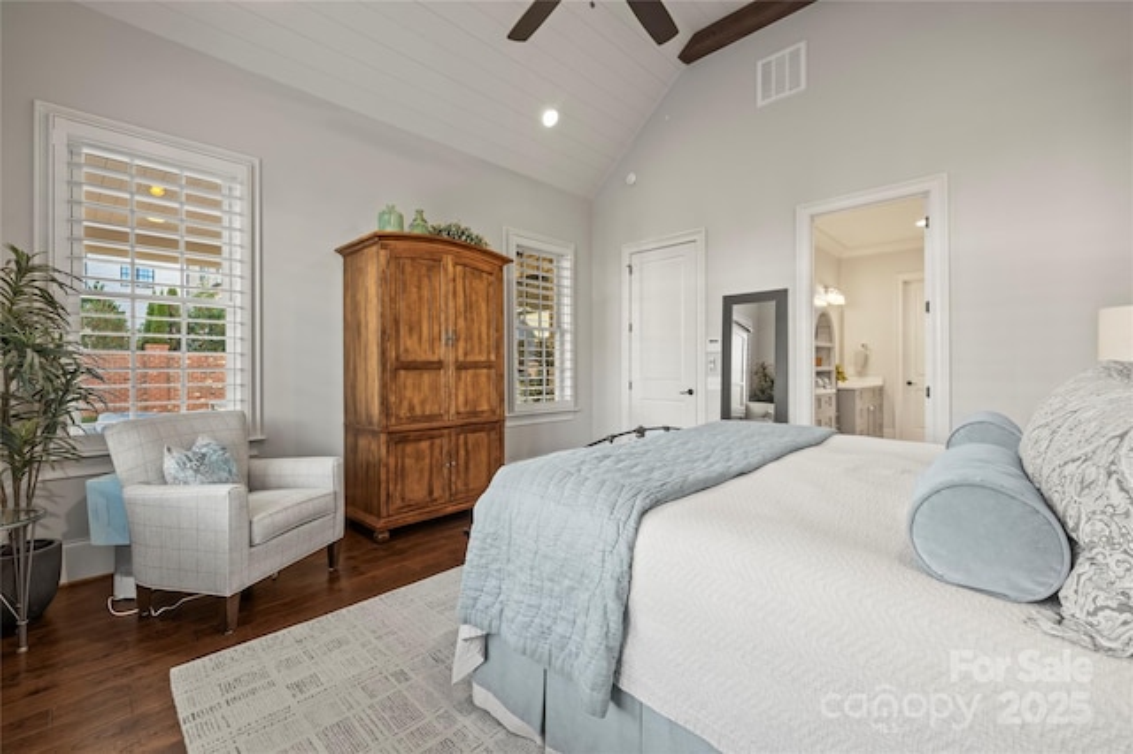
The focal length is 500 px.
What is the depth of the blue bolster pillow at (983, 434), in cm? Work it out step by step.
Opposite edges: (952, 430), (1022, 434)
Physical size ~ 25.0 cm
Apparent size = sqrt((1022 - 952)**2 + (434 - 430)**2) = 70 px
Depth = focal length * physical size / apparent size = 500 * 25.0 / 70 = 178.6 cm
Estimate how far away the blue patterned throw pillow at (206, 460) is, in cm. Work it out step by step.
Opposite edges: (162, 463), (236, 461)
Physical size ~ 36.1 cm
Apparent size = sqrt((236 - 162)**2 + (463 - 461)**2) = 74 px
Depth = focal length * physical size / apparent size = 500 * 36.1 / 74 = 243.9 cm
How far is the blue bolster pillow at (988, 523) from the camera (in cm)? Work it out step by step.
Opposite edges: (907, 536), (1067, 536)
Physical size ~ 28.7 cm
Apparent size = 1067 - 907 = 160 px
Depth = focal length * physical size / apparent size = 500 * 28.7 / 160 = 89.7 cm
